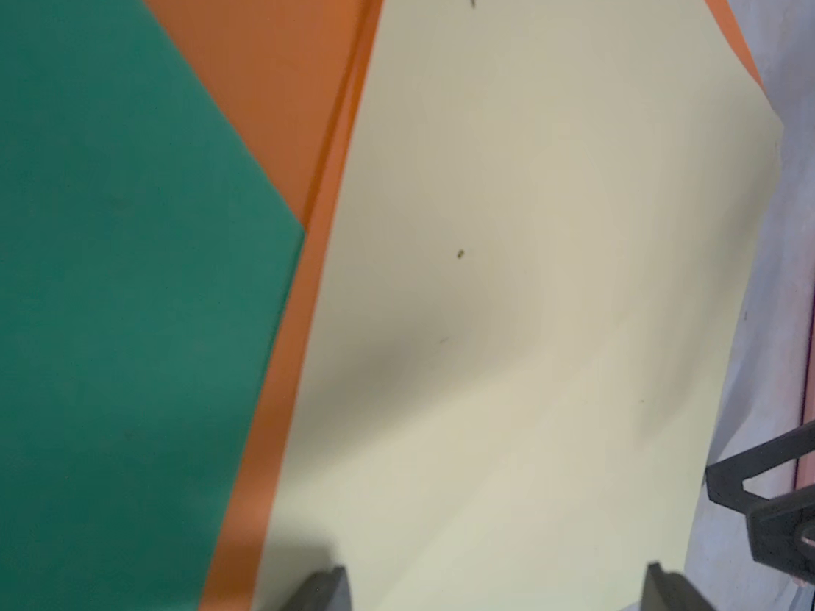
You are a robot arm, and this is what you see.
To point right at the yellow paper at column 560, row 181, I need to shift 0.019 metres right and 0.059 metres up.
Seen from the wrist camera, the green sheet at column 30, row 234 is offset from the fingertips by 0.048 metres left.
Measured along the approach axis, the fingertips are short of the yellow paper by 0.051 metres.
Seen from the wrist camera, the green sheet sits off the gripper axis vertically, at 0.070 metres up.
